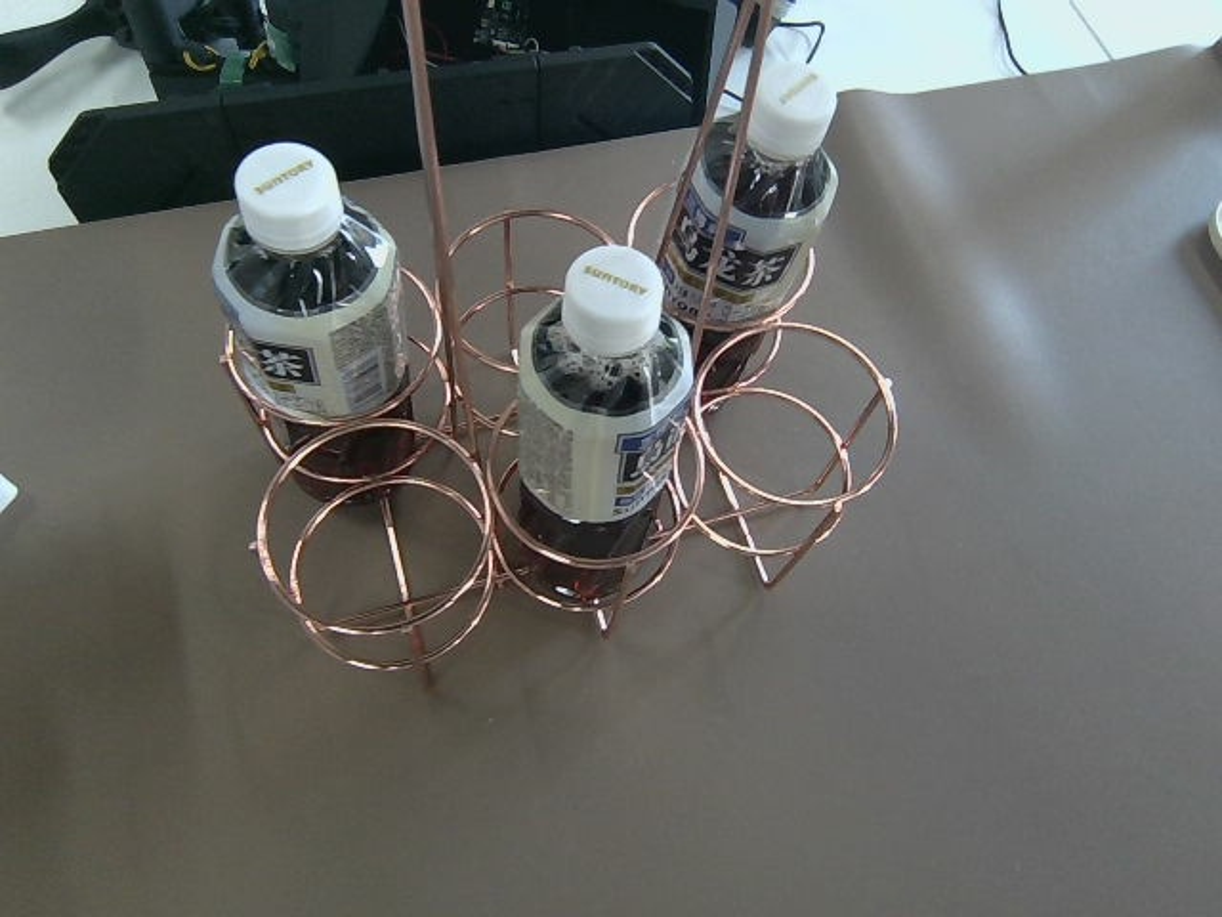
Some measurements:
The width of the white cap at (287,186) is 3.0 centimetres.
